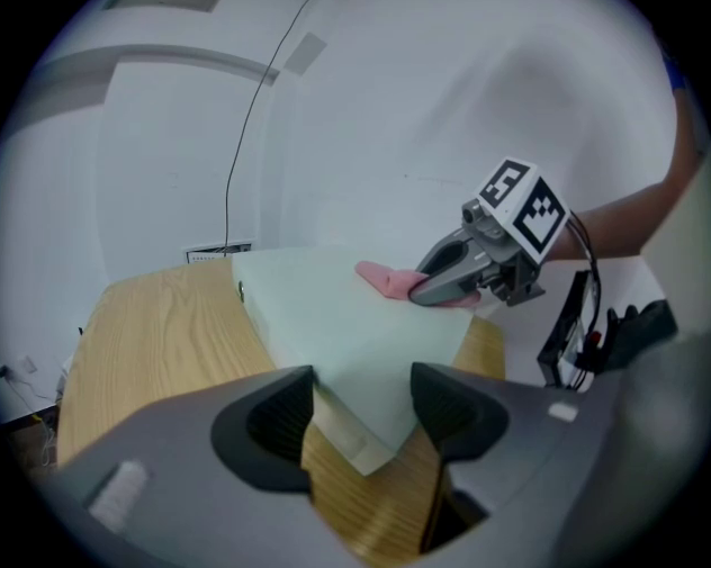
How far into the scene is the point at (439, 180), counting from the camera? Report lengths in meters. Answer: 0.302
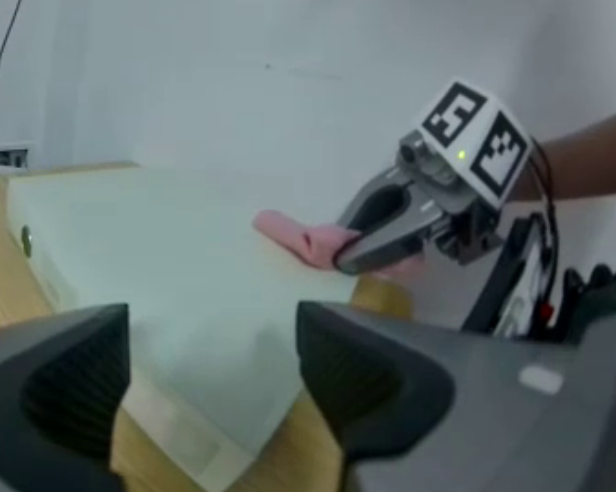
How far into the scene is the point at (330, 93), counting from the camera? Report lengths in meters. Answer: 0.359
